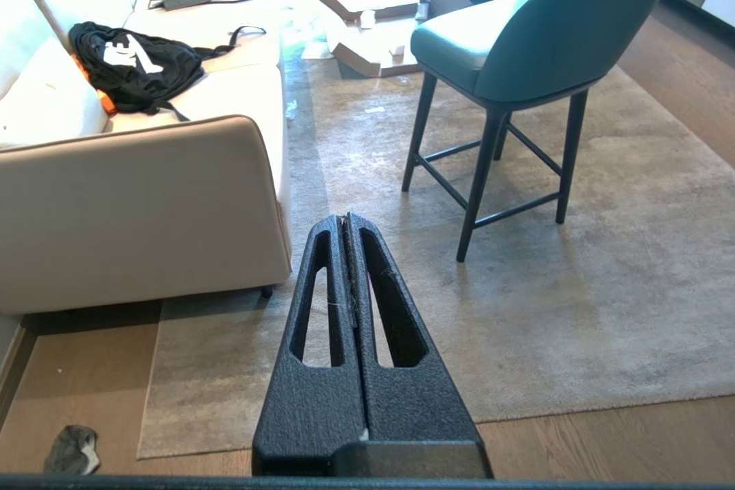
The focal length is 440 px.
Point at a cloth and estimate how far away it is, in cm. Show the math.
Pixel: (71, 450)
Opposite edges: (50, 449), (96, 450)
Span in pixels = √((96 - 50)² + (450 - 449)²) = 46 px
Physical span ≈ 11.3 cm
Distance = focal length × physical span / span in pixels = 440 × 11.3 / 46 = 108.1 cm
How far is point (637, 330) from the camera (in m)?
1.181
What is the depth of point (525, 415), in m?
1.066
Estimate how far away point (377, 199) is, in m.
1.596
